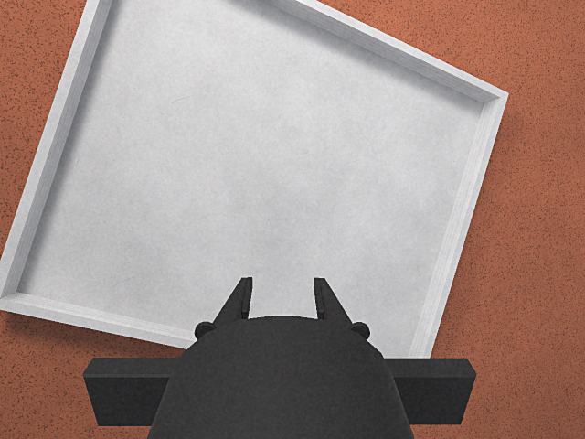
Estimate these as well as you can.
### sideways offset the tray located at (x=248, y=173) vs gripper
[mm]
25 mm left, more or less.

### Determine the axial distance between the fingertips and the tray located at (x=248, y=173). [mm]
Around 120 mm to go.

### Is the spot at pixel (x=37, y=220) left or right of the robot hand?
Left, judging by the image.

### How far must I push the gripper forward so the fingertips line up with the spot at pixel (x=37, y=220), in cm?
About 8.3 cm, forward only.

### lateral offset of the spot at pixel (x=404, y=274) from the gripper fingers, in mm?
Roughly 93 mm right for the spot at pixel (x=404, y=274).

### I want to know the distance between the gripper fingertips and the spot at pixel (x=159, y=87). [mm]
My estimate: 164 mm.

